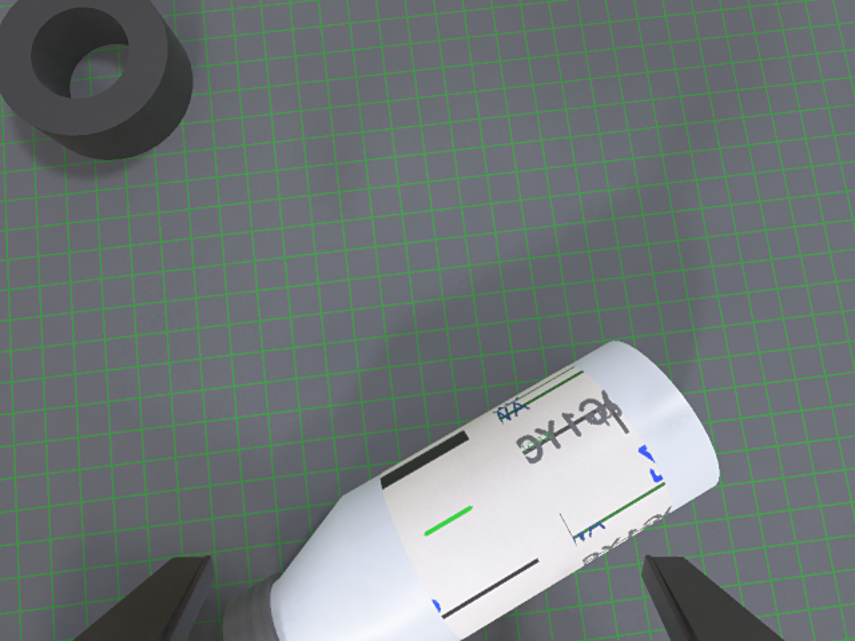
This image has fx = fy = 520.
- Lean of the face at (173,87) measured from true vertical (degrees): 0°
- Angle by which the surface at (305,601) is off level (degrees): 35°
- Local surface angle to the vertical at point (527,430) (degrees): 45°
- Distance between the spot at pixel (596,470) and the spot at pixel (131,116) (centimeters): 17.6 cm
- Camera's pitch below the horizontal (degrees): 84°
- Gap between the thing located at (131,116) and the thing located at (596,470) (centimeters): 13.8 cm
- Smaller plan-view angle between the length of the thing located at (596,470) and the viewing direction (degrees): 56°
